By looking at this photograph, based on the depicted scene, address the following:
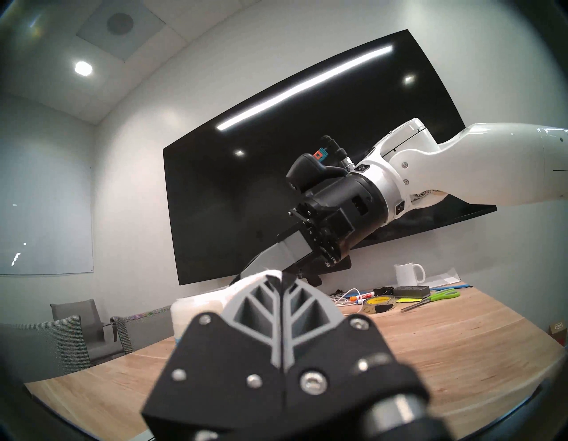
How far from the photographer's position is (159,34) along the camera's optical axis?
1.537 m

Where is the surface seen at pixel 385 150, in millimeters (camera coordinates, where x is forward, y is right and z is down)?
(250, 124, -83)

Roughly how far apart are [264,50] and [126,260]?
6.499 ft

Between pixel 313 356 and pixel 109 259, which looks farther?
pixel 109 259

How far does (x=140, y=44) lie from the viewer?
1.570 meters

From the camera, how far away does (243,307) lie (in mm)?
93

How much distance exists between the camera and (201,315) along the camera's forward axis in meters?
0.080

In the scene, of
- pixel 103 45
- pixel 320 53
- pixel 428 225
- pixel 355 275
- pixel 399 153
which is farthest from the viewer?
pixel 103 45

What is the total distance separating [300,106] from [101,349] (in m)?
2.378

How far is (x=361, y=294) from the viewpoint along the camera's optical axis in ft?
3.018

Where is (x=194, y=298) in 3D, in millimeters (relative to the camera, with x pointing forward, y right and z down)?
(170, -72, 65)

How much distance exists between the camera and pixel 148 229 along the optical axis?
1620 mm

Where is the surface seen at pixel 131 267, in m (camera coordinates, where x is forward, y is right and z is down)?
(1.687, -1.278, 0.408)

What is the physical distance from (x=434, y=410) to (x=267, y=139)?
1.146 m

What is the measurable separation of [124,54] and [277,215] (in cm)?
216.2

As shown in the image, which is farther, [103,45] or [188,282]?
[103,45]

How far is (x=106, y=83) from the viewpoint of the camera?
71.38 inches

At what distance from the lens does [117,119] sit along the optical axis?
80.70 inches

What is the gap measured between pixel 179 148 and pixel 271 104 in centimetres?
68.7

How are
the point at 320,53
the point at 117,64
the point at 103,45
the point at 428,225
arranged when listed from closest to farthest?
1. the point at 428,225
2. the point at 320,53
3. the point at 103,45
4. the point at 117,64

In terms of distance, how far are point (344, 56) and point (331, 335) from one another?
4.224 ft

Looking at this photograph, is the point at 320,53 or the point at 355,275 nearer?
the point at 355,275

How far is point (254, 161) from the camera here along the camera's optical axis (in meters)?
1.127
